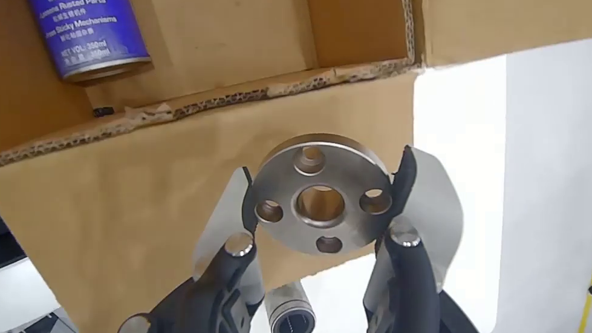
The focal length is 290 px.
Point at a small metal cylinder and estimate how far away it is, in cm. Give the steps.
Pixel: (289, 312)
Edges: (268, 321), (310, 307)
Span in the image = √((310 - 268)² + (321 - 307)²) = 44 px
Real span ≈ 4.8 cm
Depth = focal length · real span / span in the image = 290 · 4.8 / 44 = 31.6 cm
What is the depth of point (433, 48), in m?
0.164
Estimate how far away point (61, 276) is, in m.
0.154
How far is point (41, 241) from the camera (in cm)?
14.5
